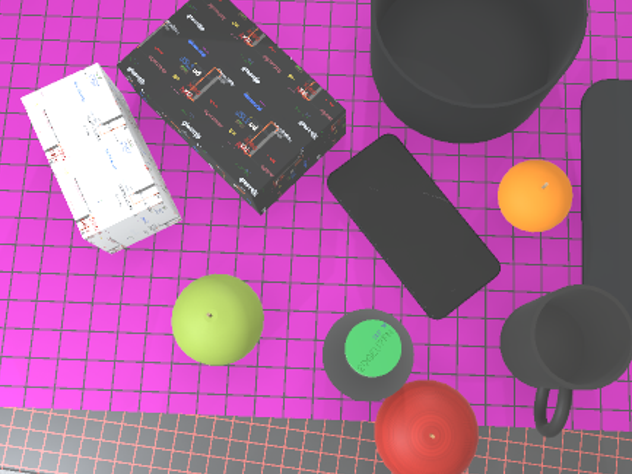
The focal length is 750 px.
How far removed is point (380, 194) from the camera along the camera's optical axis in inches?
25.35

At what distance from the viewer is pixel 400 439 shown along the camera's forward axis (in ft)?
1.793

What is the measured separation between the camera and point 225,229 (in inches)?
25.67

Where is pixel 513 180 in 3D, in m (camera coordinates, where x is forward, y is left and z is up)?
(0.603, -0.160, 0.046)

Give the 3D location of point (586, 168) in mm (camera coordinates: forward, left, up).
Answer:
(640, -233, 59)

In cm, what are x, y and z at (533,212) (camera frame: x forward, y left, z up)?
(59.4, -17.4, 2.0)

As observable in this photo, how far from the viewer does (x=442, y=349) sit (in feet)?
2.051

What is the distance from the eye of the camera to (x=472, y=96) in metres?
0.662

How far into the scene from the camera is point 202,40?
61.8 cm

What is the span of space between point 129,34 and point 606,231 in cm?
45.8

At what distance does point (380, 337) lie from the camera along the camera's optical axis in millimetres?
400

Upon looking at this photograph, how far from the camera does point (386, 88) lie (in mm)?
633

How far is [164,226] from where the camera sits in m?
0.648
